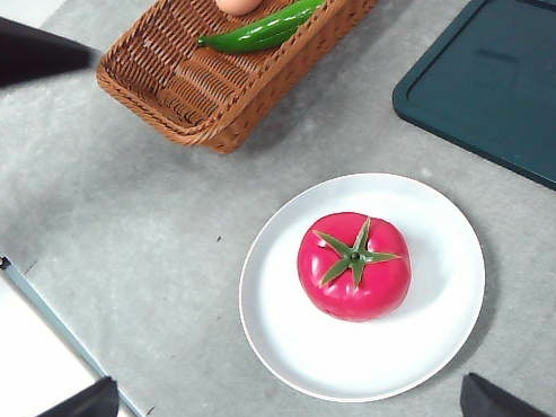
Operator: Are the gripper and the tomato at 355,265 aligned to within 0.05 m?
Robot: No
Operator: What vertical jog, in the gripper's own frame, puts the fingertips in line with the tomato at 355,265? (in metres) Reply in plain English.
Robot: The up/down move of the end effector in its own frame that lines it up with the tomato at 355,265 is 0.05 m down.
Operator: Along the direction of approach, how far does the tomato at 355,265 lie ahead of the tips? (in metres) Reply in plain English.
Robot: In the gripper's forward direction, the gap from the tips to the tomato at 355,265 measures 0.21 m.
